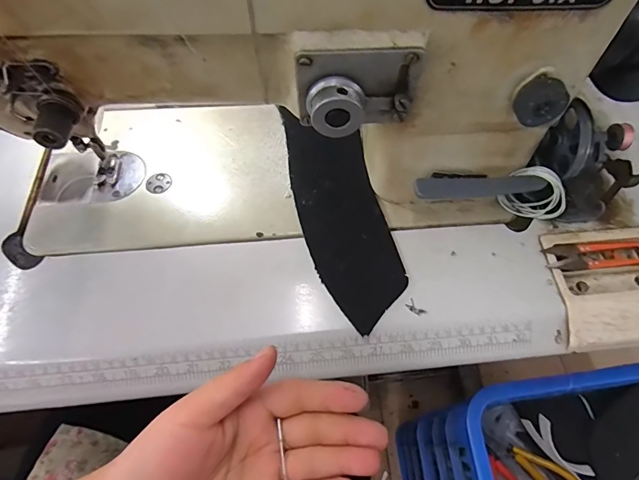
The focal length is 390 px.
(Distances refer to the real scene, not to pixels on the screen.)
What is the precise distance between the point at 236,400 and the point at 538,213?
0.315 m

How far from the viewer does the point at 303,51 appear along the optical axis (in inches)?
9.29

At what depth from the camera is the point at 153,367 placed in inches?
12.88

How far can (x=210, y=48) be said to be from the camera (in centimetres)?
24.7

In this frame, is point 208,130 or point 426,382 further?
point 426,382

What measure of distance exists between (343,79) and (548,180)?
0.213 meters

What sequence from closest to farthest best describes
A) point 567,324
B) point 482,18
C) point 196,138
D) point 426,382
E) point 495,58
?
point 482,18, point 495,58, point 567,324, point 196,138, point 426,382

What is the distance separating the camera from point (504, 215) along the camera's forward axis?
371 mm

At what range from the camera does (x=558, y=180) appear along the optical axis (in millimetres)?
336

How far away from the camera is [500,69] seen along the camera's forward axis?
10.12 inches

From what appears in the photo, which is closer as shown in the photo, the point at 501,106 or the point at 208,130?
the point at 501,106

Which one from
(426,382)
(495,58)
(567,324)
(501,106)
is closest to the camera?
(495,58)

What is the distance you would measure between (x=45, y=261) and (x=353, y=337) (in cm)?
27.9

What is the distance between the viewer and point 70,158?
16.43 inches

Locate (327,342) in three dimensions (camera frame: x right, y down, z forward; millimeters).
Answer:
(8, 86, 325)

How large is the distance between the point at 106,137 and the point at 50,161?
57mm

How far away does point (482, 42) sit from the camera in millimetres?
238

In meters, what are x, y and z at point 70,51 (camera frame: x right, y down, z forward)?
(-0.151, -0.115, 0.251)

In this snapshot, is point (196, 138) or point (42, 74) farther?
point (196, 138)

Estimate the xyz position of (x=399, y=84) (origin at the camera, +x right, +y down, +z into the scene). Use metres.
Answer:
(0.054, -0.104, 0.257)

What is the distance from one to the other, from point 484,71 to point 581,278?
0.220 meters

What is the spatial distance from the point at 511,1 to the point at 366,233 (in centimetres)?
20.7

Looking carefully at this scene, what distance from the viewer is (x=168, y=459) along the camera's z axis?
201 mm
